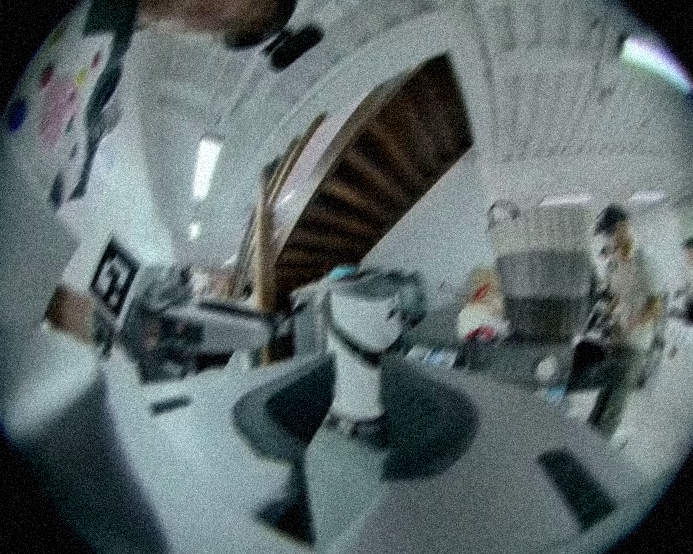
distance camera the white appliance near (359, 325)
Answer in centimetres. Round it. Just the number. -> 87
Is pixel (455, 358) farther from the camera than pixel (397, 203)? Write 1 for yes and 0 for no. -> 0
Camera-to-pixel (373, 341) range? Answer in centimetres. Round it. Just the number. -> 87
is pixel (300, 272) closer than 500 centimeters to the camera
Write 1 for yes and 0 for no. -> 1
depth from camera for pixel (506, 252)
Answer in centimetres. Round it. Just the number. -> 44
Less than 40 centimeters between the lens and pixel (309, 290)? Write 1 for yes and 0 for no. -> 0
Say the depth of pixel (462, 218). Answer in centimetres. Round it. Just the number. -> 159
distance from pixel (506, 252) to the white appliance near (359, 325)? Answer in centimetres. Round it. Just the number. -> 74
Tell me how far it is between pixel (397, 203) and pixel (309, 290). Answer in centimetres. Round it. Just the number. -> 150
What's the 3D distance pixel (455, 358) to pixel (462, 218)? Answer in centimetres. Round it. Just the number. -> 175
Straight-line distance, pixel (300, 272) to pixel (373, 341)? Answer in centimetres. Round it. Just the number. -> 142
